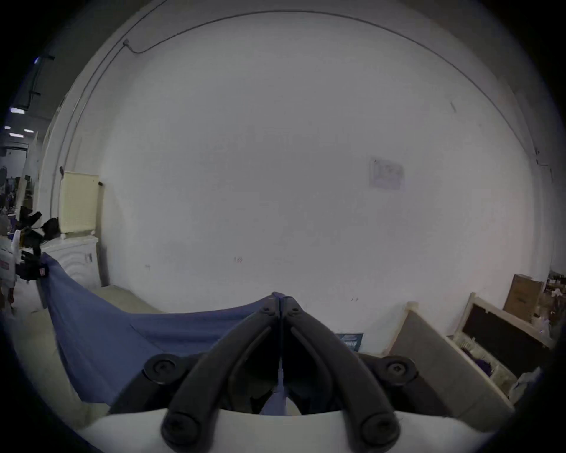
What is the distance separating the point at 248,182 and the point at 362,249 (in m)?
0.623

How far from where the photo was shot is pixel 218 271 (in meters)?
0.796

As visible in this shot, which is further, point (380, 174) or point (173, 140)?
point (173, 140)

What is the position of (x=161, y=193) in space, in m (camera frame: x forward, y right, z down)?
(0.818, -0.726, -0.202)

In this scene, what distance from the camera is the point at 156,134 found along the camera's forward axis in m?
0.810

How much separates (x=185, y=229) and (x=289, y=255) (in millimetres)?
565

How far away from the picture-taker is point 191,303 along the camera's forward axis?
0.824 meters

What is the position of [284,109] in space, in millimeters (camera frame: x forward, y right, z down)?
(721, 8, -596)

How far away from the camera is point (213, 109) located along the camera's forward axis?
763 mm

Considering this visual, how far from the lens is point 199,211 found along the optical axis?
2.603 ft

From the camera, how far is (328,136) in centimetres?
70.8

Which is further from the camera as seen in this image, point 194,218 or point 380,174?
point 194,218

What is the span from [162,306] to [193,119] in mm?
1216

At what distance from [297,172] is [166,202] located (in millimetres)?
753

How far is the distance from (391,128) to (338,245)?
2.272 feet

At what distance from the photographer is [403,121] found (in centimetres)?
65.7

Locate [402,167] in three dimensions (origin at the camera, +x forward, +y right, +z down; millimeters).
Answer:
(682, 612, -306)

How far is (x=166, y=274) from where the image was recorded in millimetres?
836

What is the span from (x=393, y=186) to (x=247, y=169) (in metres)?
0.721

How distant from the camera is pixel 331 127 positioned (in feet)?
2.308

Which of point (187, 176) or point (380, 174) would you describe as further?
point (187, 176)
